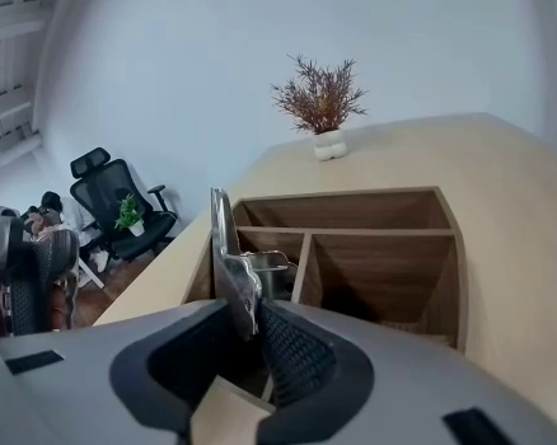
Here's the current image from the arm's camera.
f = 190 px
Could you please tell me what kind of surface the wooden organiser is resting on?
It is resting on a light, pale wood-coloured tabletop.

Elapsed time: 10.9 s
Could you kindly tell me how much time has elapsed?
The elapsed time is 10.9 seconds.

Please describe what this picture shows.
The picture shows a gripper with black fingers holding a shiny silver object over a compartmented wooden box on a pale table, with a dried-looking plant behind it and a black office chair to the left.

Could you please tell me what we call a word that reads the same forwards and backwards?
A palindrome.

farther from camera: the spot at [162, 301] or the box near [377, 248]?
the spot at [162, 301]

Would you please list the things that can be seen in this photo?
I can see a wooden box with compartments, a metal cup, a shiny silver object in a gripper, a reddish-brown plant in a white pot, a small green plant in a white pot, and a black office chair.

